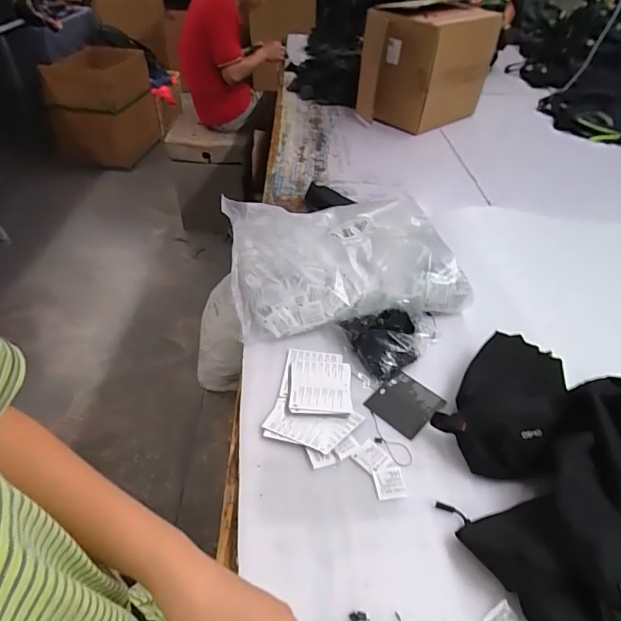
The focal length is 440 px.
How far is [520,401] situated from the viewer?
1.996 ft

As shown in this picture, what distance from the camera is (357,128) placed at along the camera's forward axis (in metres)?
1.78

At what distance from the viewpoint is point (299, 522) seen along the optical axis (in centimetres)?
54.0

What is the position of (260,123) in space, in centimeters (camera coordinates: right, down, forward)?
(-31.1, -115.7, 274.9)

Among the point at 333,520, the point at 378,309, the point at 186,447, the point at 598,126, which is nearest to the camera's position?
the point at 333,520

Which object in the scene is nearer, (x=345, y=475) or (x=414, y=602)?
(x=414, y=602)

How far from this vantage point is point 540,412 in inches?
23.41

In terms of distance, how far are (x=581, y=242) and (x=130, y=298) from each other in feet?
5.97

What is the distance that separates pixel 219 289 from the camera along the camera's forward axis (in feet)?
5.43

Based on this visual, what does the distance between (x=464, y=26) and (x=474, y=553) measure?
5.822 feet

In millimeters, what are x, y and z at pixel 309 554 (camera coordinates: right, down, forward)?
(-1, 283, 514)

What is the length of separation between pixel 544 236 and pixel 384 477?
0.95 m

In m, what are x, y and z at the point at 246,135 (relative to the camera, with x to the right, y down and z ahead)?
(-0.329, -0.907, 2.299)

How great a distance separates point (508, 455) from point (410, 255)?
39.6cm

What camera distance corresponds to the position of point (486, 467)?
592 mm

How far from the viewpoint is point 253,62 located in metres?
2.35

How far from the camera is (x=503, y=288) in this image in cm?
130.4

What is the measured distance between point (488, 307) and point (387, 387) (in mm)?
775

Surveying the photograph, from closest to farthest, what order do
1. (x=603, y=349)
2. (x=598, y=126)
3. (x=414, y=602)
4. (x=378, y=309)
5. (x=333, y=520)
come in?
(x=414, y=602) → (x=333, y=520) → (x=378, y=309) → (x=603, y=349) → (x=598, y=126)

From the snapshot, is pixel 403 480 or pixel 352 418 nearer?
pixel 403 480

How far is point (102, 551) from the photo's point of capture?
295 millimetres

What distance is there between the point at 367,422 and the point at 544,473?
24.3 cm

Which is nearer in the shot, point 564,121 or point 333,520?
point 333,520
